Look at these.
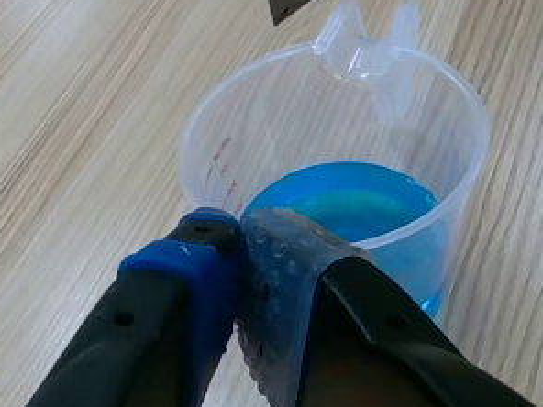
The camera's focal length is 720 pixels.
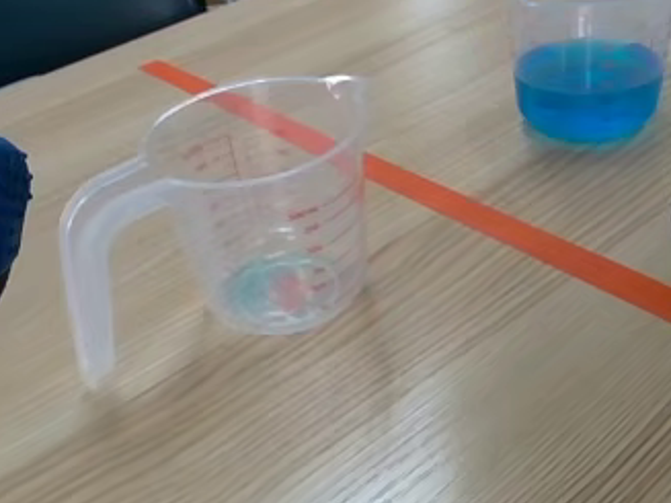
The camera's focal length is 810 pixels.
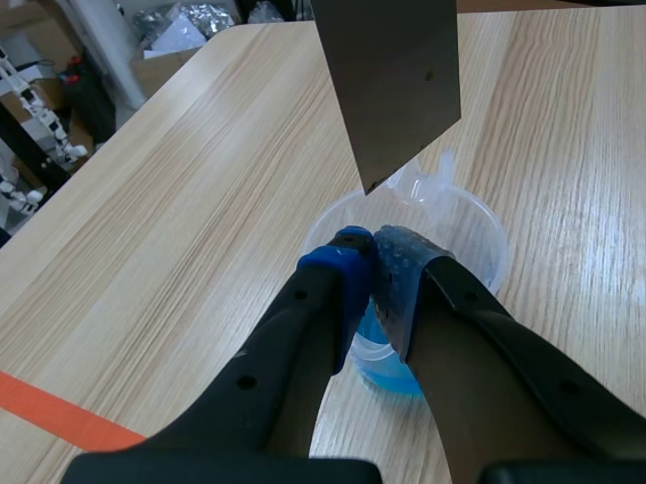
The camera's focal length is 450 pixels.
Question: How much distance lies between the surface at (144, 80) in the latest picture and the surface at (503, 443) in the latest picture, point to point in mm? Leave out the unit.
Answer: 2344

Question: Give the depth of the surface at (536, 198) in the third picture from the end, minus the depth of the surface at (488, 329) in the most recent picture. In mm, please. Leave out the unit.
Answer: 232

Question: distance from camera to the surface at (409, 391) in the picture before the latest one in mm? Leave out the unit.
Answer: 315

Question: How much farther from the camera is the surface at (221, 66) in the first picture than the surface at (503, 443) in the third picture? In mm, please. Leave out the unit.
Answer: 330

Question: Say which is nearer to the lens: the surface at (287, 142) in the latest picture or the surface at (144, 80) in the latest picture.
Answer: surface at (287, 142) in the latest picture

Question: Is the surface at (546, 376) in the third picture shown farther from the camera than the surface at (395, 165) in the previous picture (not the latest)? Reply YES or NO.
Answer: NO

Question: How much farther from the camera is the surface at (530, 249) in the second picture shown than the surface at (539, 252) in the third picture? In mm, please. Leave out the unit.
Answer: 89

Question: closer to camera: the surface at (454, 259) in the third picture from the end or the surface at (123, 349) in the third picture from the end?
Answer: surface at (123, 349) in the third picture from the end

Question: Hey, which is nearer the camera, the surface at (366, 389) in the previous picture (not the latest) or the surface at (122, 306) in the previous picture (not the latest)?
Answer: surface at (366, 389) in the previous picture (not the latest)

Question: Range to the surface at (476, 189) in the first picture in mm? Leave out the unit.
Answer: 320

